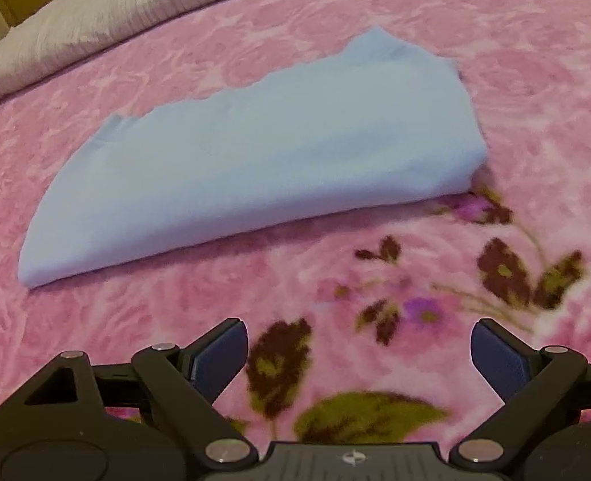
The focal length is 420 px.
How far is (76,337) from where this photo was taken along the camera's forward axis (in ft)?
1.032

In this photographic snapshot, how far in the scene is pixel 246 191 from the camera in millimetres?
303

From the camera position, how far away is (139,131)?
18.71 inches

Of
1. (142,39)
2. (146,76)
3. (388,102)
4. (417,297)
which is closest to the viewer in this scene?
(417,297)

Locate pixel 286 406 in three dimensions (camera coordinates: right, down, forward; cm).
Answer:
(-0.7, 9.2, 22.3)

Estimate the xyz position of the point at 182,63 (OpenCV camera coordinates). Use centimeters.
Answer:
(-19.3, -28.6, 64.4)

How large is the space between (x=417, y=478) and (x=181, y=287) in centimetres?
27.8

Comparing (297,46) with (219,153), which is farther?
(297,46)

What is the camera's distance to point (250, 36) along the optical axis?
623mm

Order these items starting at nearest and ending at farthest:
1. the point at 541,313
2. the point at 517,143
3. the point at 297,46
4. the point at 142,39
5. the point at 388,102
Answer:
the point at 541,313 < the point at 517,143 < the point at 388,102 < the point at 297,46 < the point at 142,39

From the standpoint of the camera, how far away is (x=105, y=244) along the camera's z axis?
335 millimetres

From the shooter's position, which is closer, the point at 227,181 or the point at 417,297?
the point at 417,297

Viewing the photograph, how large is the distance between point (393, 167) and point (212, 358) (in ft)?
0.675

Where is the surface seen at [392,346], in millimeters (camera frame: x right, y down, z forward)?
(52, 59, 225)

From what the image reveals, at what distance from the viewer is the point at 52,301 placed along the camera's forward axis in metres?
0.356

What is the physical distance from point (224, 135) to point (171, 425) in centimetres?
36.2

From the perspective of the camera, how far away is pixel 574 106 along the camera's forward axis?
0.300 metres

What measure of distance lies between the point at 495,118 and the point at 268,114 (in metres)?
0.211

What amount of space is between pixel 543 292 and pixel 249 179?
0.214m

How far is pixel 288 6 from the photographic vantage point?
663mm

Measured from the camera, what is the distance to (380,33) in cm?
42.9

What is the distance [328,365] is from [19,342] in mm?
304
